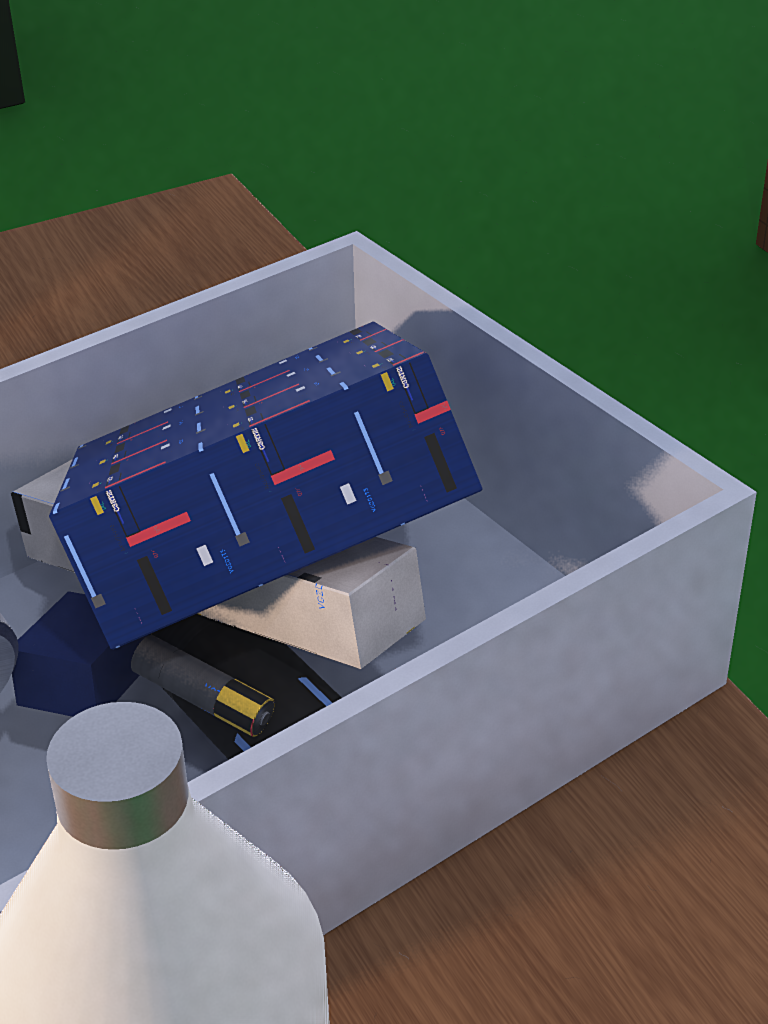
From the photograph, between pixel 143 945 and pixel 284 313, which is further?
pixel 284 313

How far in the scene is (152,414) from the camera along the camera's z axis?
891 mm

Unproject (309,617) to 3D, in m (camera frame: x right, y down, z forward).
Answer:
(-0.032, 0.045, 0.718)

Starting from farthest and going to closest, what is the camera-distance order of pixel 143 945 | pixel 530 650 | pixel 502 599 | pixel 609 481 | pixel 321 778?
pixel 502 599 > pixel 609 481 > pixel 530 650 > pixel 321 778 > pixel 143 945

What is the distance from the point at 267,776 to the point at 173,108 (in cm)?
279.2

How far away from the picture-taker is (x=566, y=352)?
8.396 ft

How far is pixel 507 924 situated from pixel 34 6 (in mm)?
3317

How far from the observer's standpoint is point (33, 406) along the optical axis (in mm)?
839

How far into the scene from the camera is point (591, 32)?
11.477ft

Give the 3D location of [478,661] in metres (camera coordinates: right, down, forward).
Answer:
(0.038, 0.060, 0.673)

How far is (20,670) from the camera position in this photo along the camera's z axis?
0.742 m

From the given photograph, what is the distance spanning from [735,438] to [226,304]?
1607mm

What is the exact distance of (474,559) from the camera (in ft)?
2.915

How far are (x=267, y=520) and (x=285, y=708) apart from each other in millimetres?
91

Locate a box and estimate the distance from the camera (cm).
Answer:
[259,480], 68.7 cm

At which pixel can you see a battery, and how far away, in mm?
(202, 685), 720 mm

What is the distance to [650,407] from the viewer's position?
244.3cm

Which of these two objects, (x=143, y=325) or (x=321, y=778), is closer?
(x=321, y=778)

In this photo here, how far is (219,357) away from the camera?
900 mm
